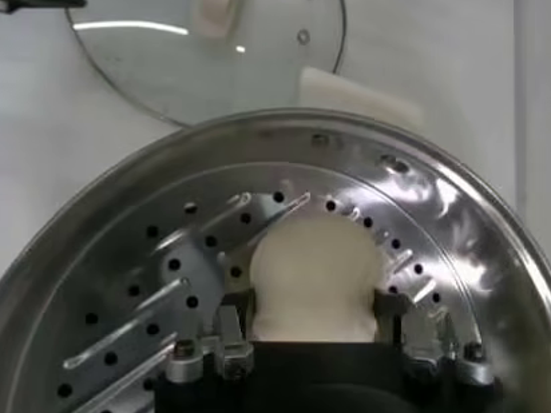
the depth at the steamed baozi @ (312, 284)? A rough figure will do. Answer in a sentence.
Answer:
The camera sees the steamed baozi @ (312, 284) at a depth of 23 centimetres.
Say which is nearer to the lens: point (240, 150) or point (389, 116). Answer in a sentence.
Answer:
Out of point (240, 150) and point (389, 116), closest to the camera is point (240, 150).
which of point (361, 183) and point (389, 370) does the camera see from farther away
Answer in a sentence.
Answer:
Of point (361, 183) and point (389, 370), the more distant from the viewpoint is point (361, 183).
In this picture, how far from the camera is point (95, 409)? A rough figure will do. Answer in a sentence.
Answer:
Looking through the camera, point (95, 409) is about 22 centimetres away.
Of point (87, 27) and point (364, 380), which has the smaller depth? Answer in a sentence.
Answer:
Comparing how far point (87, 27) and point (364, 380) are from the camera, the nearer is point (364, 380).
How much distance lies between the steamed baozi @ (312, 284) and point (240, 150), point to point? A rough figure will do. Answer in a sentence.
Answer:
Measured in 3D, the distance from the steamed baozi @ (312, 284) to point (240, 150) is 9 centimetres.
